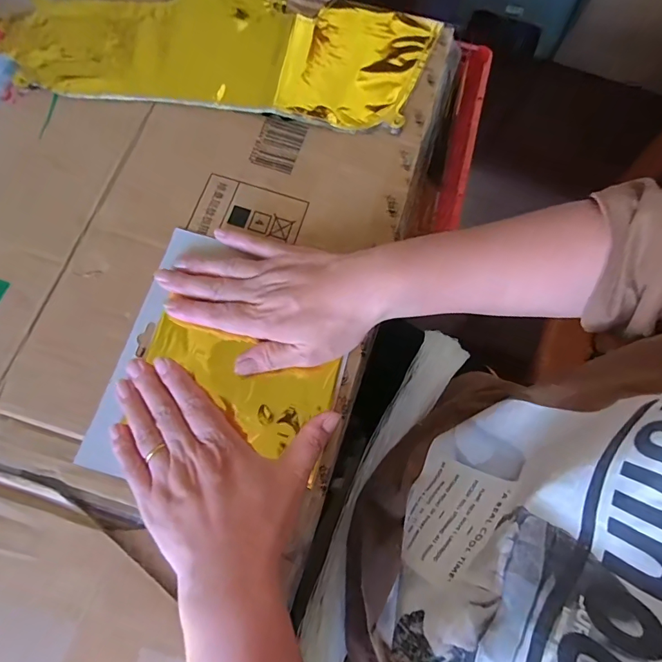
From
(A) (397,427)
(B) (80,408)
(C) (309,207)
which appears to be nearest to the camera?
(B) (80,408)

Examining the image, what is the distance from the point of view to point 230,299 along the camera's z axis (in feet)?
1.030

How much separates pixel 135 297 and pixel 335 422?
0.185 m

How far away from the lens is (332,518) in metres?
0.550

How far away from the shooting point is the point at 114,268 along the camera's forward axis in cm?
33.4

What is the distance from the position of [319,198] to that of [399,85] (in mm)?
150

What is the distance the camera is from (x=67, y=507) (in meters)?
0.280

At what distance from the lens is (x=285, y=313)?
29.9cm

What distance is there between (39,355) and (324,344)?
0.212 m

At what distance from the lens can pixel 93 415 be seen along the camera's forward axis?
29.9 cm

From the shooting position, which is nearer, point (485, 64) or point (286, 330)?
point (286, 330)

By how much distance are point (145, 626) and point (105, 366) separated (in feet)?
0.567

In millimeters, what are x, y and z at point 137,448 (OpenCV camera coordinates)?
(-130, 79, 279)

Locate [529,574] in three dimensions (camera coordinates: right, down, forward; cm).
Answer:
(9.3, 11.5, 20.1)

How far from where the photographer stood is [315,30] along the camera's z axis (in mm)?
414

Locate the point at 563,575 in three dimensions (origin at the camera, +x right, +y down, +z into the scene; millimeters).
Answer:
(106, 112, 195)

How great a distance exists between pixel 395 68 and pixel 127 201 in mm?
286

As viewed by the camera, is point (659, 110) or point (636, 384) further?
point (659, 110)

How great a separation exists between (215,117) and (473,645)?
428 mm

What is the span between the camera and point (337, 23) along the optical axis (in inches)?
16.72

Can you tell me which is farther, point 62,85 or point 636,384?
point 62,85

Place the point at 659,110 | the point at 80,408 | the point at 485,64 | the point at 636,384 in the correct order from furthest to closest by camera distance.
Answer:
the point at 659,110, the point at 485,64, the point at 80,408, the point at 636,384

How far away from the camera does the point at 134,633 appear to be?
10.17 inches
